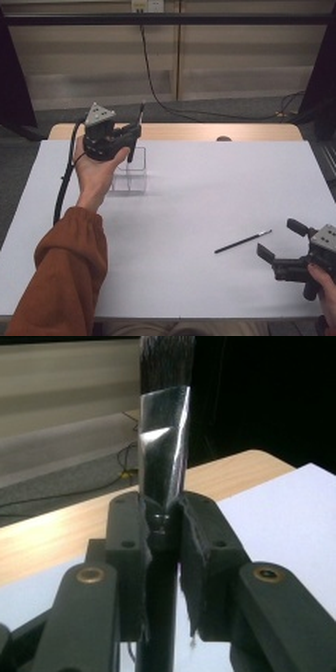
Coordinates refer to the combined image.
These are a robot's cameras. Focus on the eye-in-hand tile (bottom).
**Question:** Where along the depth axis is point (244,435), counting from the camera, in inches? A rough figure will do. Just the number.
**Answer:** 54

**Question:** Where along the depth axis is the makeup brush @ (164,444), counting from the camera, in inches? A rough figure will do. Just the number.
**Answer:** 3

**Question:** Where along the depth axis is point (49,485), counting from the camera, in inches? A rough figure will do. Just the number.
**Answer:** 63

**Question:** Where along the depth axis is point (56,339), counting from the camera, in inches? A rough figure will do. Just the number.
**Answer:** 35

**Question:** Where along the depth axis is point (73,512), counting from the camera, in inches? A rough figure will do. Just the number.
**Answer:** 17

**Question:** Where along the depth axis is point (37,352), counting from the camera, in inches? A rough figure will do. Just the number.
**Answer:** 49

